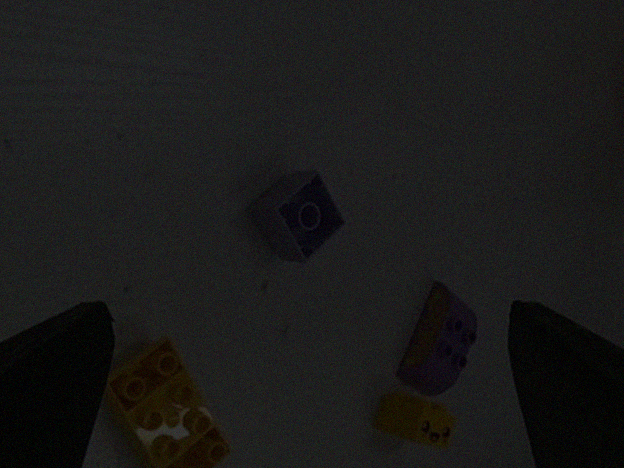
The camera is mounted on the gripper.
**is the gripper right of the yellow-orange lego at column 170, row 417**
Yes

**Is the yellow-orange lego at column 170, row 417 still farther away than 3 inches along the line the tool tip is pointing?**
No

